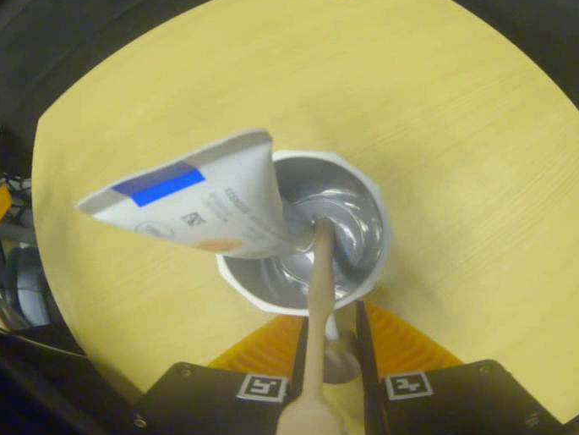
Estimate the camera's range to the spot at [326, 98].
24.1 centimeters.

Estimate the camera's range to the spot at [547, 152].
19.3 centimeters.

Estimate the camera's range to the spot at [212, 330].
22.0 centimeters.

